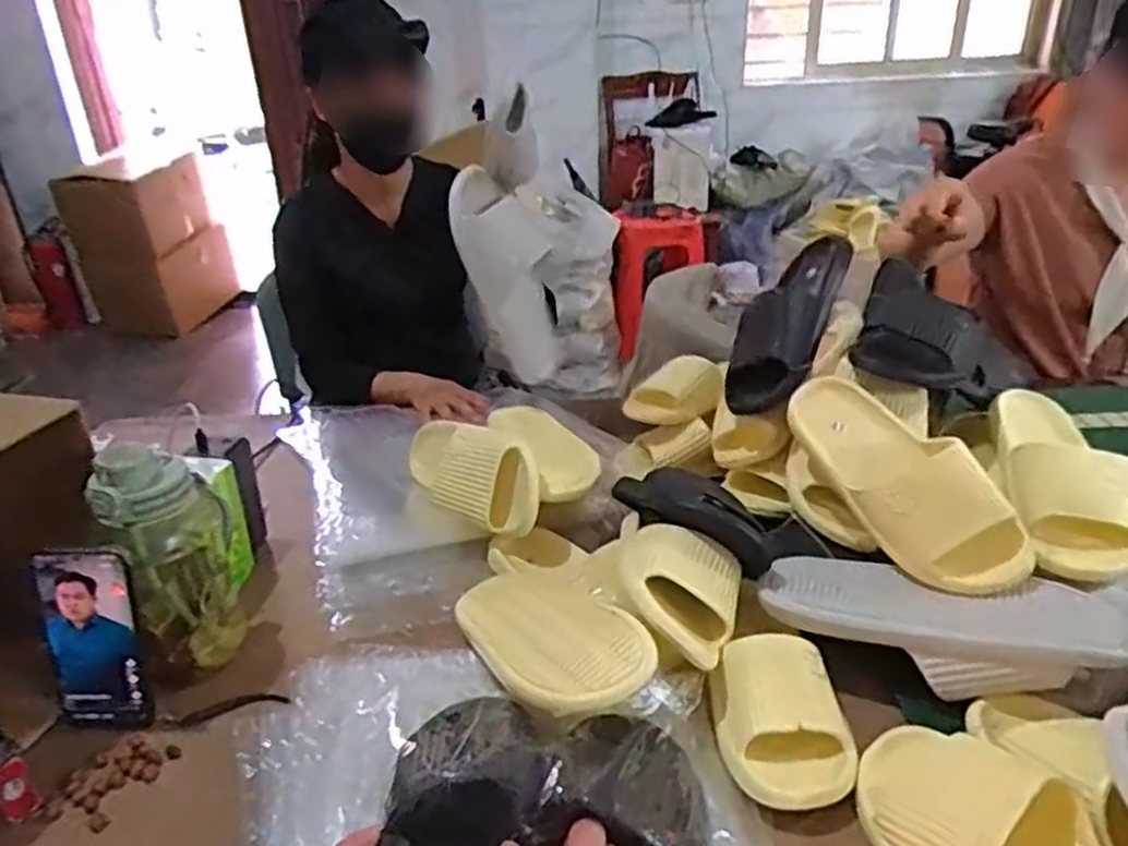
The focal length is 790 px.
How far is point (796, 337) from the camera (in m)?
0.877
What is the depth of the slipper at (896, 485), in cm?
73.0
